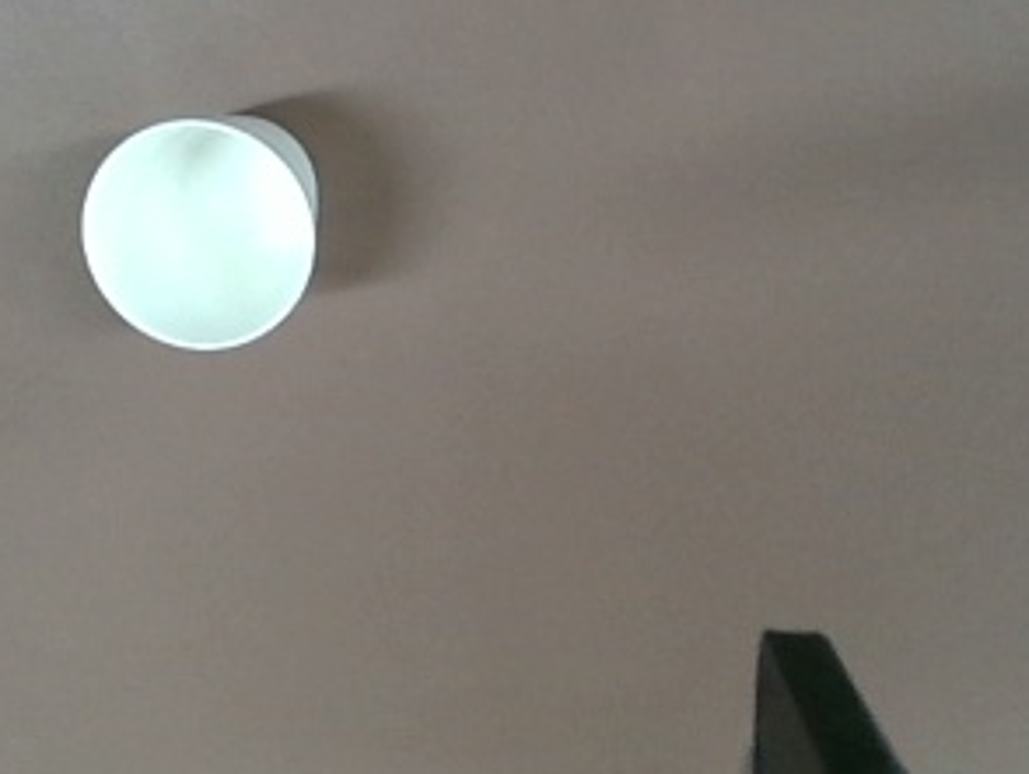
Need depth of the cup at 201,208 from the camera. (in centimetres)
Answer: 44.4 cm
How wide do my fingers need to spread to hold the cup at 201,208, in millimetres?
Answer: 76 mm
